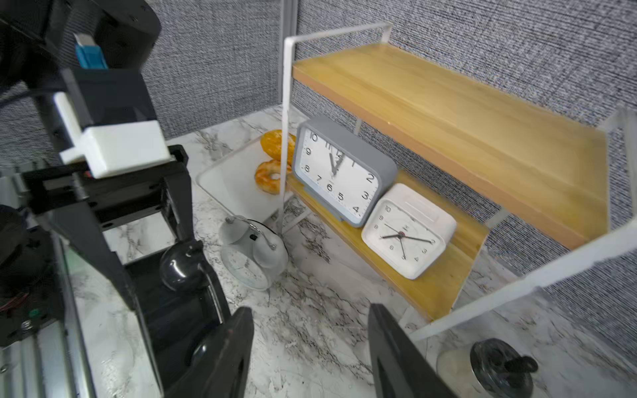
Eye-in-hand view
Input: A curtain drawn across the picture starting from the left side would cover which first, the black lid at (499, 365) or the white twin-bell clock at (251, 257)?
A: the white twin-bell clock B: the black lid
Output: A
Input: If the gripper and the white twin-bell clock at (251, 257) were listed in the camera's left-to-right order, would the white twin-bell clock at (251, 257) come first?
A: no B: yes
Output: B
Input: Sorting detections by x ascending, would the black lid at (499, 365) come after or before an object sitting exactly at the image centre?
A: after B: before
Output: A
